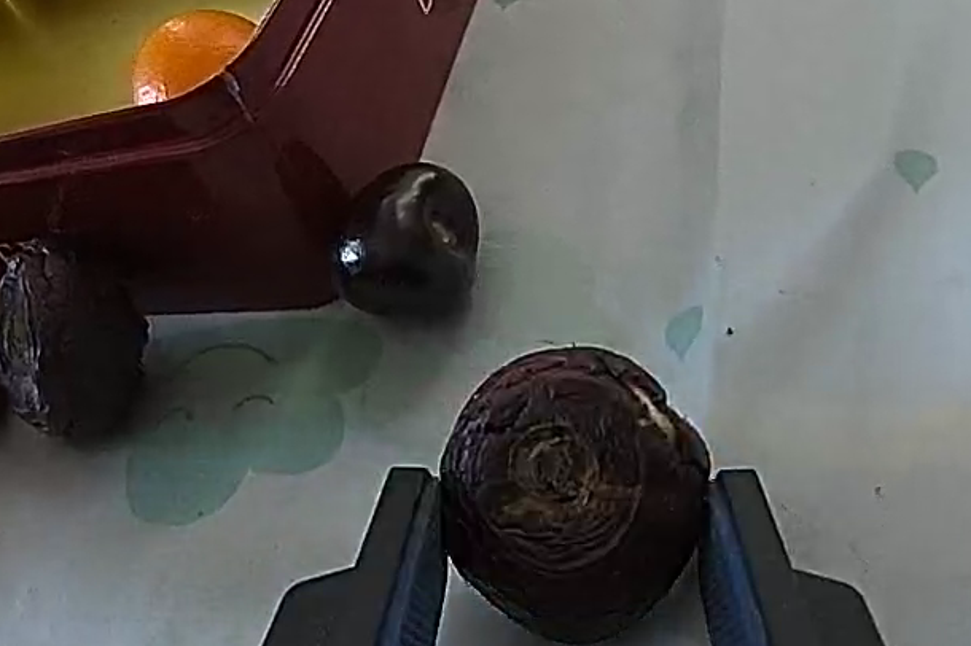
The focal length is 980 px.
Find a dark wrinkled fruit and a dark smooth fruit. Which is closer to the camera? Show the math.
Dark wrinkled fruit: at (573, 473), depth: about 11.2 cm
Dark smooth fruit: at (405, 256), depth: about 15.8 cm
Comparison: 11.2 < 15.8
Closer to the camera: dark wrinkled fruit
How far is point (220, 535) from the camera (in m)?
0.152
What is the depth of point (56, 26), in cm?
30.6
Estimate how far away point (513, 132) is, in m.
0.195
